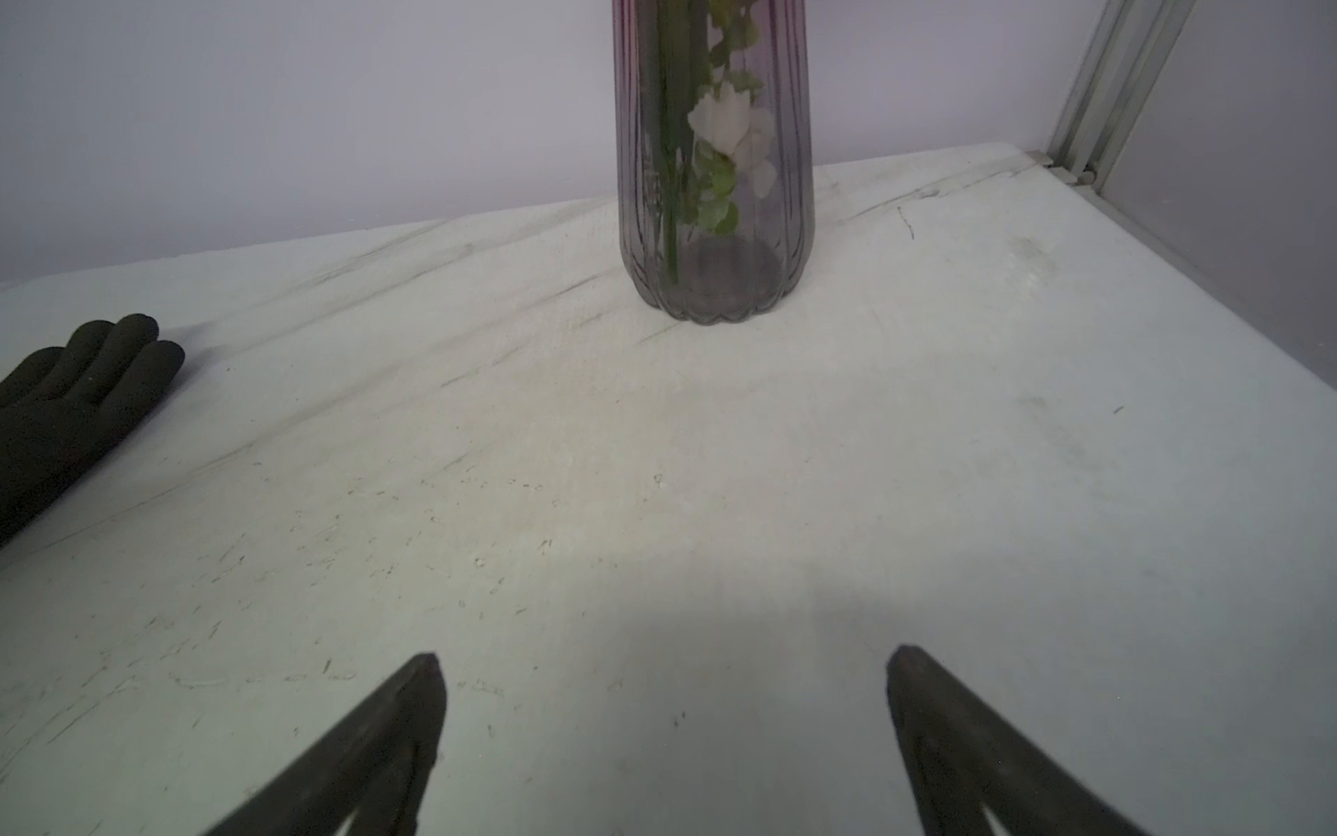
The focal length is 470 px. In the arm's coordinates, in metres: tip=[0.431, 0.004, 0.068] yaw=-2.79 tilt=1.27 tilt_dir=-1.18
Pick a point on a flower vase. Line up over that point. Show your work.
Flower vase: pixel (712, 59)
Where the gripper would land: (684, 745)
Offset right in the picture ≈ 0.026 m
Offset up in the picture ≈ 0.176 m
Picture right, in the arm's axes = (cos(yaw), sin(yaw)) = (cos(-2.79), sin(-2.79)) = (-0.939, -0.344)
Picture up, in the arm's axes = (-sin(yaw), cos(yaw)) = (0.344, -0.939)
Move = offset right × picture right + offset up × picture up = 0.026 × (-0.939, -0.344) + 0.176 × (0.344, -0.939) = (0.036, -0.174) m
New position = tip + move = (0.431, 0.004) + (0.036, -0.174) = (0.467, -0.170) m
Length of the move = √(0.036² + (-0.174)²) = 0.178 m
Lined up before moving (within 0.02 m)? 0.178 ≥ 0.02, so no
